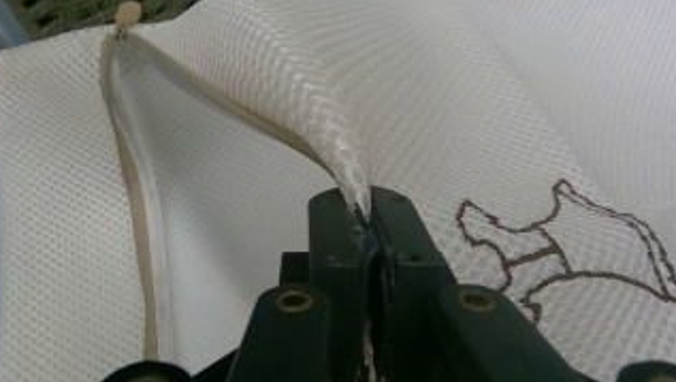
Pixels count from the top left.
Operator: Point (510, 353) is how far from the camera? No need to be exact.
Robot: 6 cm
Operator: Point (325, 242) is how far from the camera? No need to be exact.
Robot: 9 cm
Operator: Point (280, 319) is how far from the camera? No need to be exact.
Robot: 7 cm
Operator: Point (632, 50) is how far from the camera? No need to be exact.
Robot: 29 cm
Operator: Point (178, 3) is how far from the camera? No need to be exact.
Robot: 27 cm
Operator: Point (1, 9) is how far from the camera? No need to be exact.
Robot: 30 cm
